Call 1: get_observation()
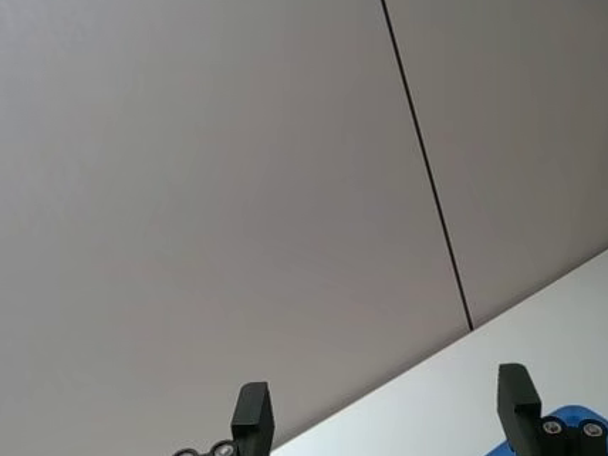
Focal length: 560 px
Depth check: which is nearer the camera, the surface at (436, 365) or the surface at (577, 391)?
surface at (577, 391)
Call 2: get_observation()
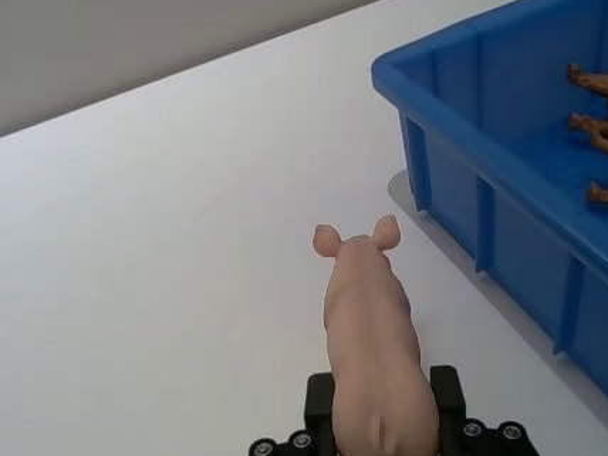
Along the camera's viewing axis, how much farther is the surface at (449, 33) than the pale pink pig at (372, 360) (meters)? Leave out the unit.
0.06
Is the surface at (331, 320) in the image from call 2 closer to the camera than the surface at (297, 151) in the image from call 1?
yes
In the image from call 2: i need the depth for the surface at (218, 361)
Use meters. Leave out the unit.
0.22
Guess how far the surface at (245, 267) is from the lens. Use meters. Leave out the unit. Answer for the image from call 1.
0.49
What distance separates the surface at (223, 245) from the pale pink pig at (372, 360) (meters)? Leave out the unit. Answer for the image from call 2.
0.13
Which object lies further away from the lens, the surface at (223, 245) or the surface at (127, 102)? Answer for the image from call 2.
surface at (127, 102)
